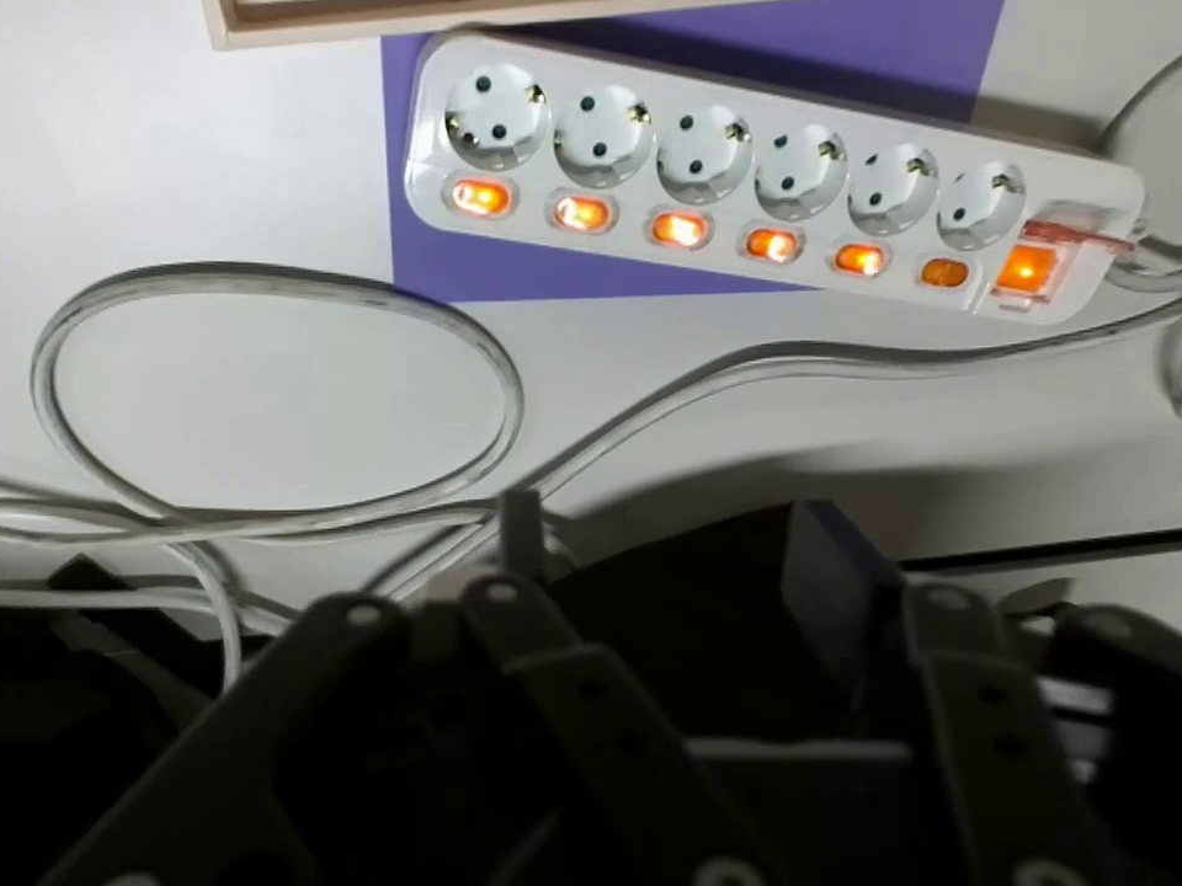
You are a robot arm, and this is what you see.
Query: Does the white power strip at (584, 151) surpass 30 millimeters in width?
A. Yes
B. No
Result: A
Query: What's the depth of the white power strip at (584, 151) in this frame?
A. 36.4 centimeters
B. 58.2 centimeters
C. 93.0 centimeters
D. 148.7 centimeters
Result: A
